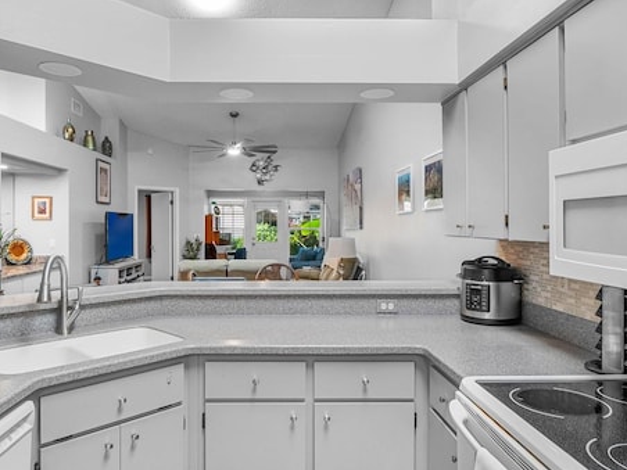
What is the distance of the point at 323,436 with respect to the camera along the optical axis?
201 cm

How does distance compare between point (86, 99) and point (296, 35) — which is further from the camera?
point (86, 99)

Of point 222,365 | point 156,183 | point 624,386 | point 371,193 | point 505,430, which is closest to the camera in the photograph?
point 505,430

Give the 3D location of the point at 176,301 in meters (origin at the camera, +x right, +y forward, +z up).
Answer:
(-0.74, 2.51, -0.36)

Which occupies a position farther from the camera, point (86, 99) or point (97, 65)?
point (86, 99)

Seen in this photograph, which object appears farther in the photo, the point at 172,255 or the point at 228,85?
the point at 172,255

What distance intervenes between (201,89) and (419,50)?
3.54 feet

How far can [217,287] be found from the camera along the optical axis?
8.42 ft

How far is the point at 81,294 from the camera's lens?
2136mm

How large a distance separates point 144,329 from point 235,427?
2.13 feet

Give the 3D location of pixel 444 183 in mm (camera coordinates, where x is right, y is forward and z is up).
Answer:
(693, 2595, 278)

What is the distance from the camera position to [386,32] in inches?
89.1

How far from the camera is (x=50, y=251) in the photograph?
5904mm

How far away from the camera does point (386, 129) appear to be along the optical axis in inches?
204

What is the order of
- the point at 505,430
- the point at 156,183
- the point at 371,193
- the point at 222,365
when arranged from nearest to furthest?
1. the point at 505,430
2. the point at 222,365
3. the point at 371,193
4. the point at 156,183

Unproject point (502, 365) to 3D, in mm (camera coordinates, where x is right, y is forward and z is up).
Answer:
(654, 1729, -452)

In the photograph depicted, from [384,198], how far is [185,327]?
136 inches

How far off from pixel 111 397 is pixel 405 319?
146cm

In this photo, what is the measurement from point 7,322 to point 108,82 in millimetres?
1200

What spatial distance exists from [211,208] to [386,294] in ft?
24.3

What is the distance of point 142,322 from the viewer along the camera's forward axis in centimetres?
235

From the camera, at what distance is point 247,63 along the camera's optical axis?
2.21 m

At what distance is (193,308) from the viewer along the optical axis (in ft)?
8.29
